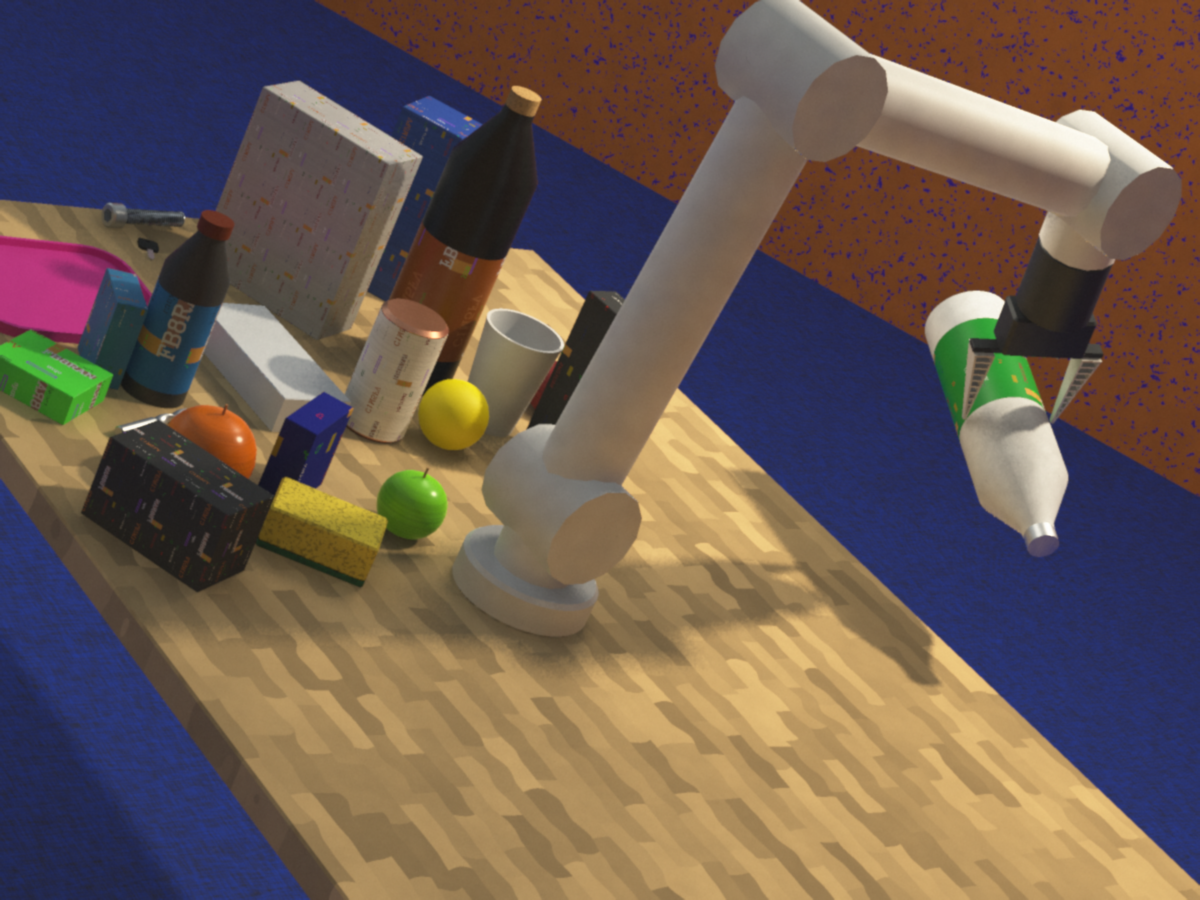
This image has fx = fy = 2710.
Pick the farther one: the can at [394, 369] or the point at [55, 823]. The point at [55, 823].
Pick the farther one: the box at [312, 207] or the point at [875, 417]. The point at [875, 417].
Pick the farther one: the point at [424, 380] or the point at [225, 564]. The point at [424, 380].
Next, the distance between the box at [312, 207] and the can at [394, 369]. 0.24 m.
